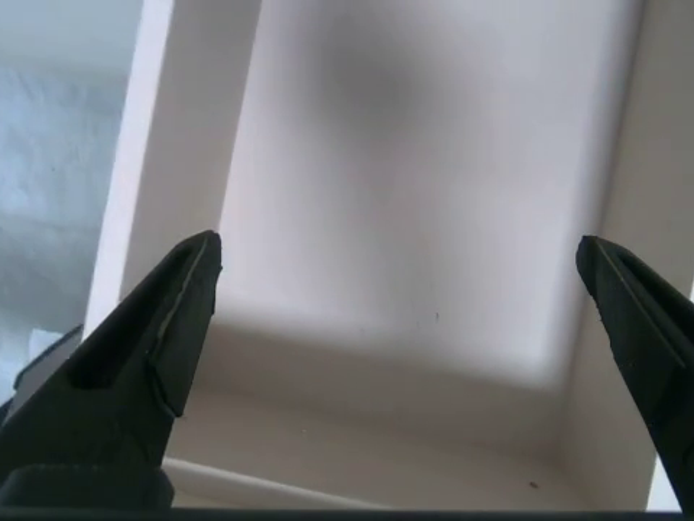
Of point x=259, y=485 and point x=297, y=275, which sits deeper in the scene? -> Point x=297, y=275
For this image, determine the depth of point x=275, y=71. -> 42.7 cm
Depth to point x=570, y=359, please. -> 39.9 cm
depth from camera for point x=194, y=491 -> 28.0 cm
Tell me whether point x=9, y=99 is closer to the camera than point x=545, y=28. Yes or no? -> No
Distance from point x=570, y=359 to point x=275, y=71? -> 36.4 cm
